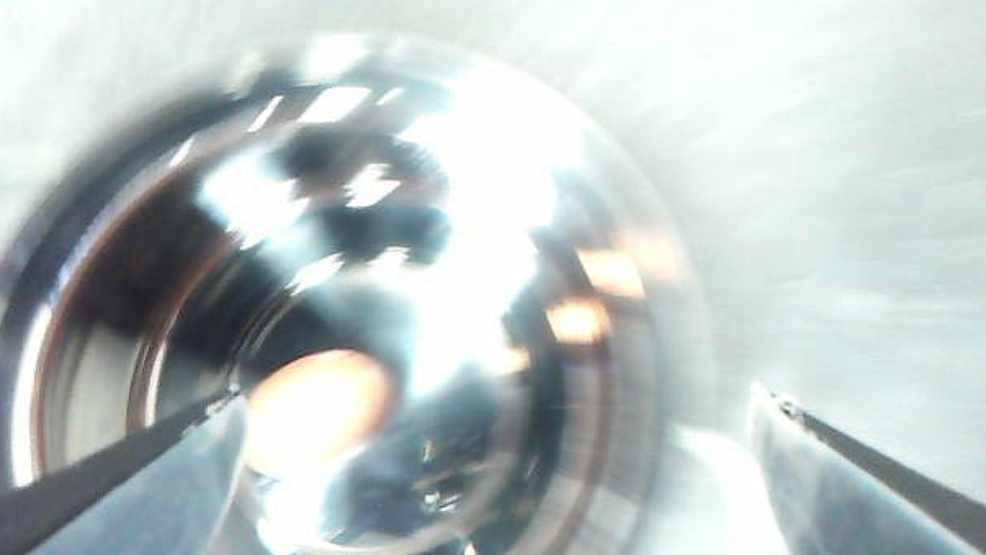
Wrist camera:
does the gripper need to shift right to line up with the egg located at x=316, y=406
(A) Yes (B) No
B
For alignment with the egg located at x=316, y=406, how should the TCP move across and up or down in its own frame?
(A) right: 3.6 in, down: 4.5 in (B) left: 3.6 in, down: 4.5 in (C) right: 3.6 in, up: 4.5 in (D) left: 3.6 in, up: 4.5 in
B
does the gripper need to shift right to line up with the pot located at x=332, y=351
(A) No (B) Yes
A
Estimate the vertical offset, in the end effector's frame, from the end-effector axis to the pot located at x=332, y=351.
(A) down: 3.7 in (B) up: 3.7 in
A
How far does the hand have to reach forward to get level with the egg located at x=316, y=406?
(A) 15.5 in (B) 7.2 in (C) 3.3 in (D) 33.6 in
B
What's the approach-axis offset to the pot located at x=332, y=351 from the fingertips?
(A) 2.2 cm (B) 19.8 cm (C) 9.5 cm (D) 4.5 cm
B
